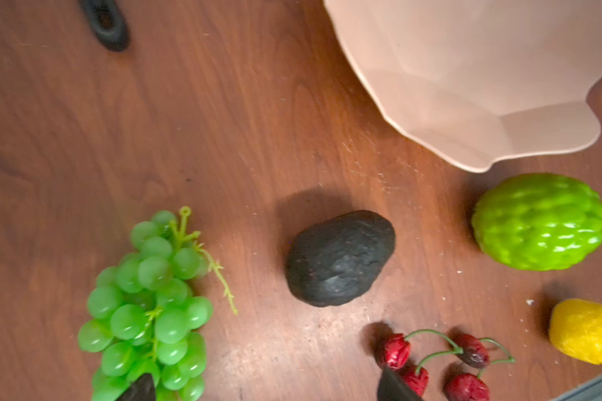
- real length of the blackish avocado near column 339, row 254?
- My estimate is 8.3 centimeters.
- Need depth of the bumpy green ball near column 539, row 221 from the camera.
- About 19.2 centimeters.
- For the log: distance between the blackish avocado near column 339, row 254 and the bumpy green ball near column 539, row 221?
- roughly 15.6 centimeters
